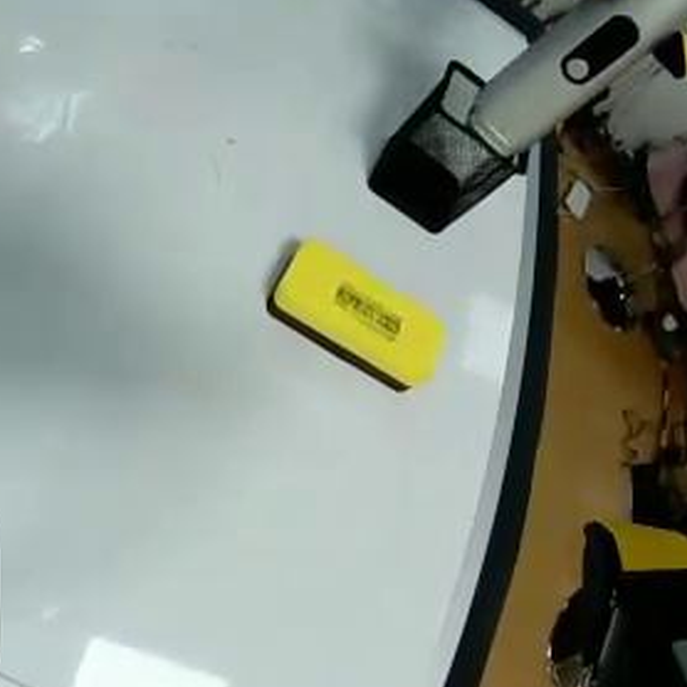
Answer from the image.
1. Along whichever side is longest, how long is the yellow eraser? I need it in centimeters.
Roughly 11.3cm at its longest.
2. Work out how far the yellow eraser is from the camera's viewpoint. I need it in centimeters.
30.8cm from the camera.
